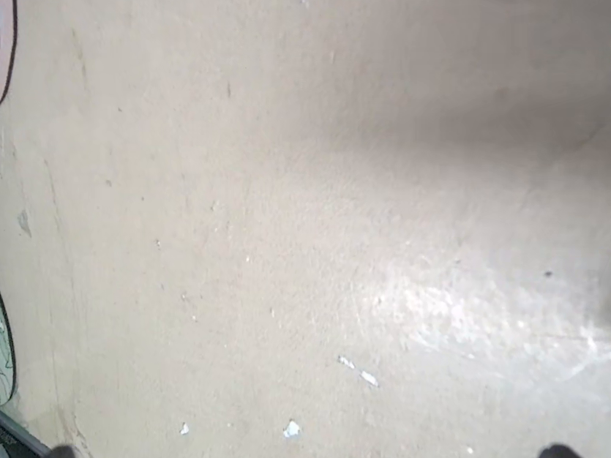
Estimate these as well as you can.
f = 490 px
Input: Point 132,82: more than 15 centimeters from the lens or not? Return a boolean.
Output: true
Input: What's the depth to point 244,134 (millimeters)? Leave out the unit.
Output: 180
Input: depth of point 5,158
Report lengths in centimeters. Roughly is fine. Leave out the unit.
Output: 32
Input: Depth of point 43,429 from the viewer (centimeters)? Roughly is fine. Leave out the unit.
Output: 40
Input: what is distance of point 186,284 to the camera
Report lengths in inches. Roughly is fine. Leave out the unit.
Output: 9
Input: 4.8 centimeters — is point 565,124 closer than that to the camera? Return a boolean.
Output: false
